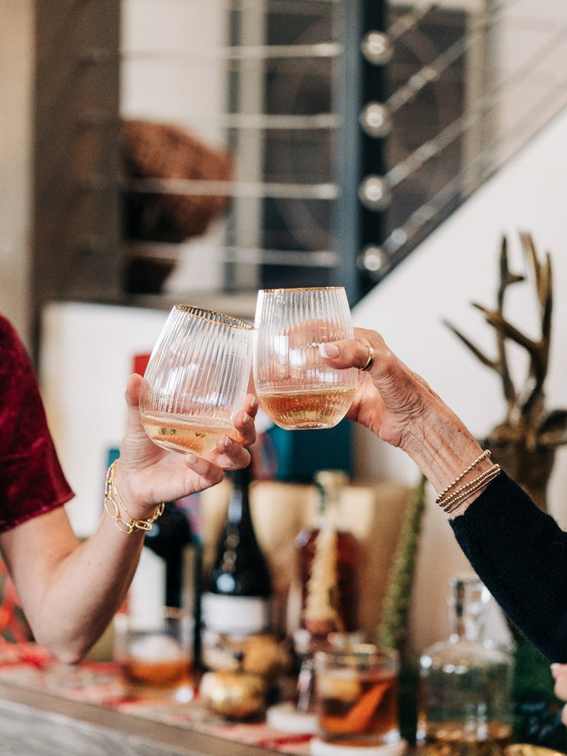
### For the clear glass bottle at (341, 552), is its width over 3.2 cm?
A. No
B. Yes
B

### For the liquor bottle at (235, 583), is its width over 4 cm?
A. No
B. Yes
B

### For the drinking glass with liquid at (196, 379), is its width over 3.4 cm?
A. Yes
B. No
A

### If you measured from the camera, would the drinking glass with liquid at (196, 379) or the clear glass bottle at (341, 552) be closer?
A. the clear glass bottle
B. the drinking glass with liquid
B

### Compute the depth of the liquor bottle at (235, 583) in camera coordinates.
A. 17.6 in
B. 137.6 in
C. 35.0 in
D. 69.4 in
D

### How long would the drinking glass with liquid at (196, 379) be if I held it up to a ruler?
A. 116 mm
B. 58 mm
A

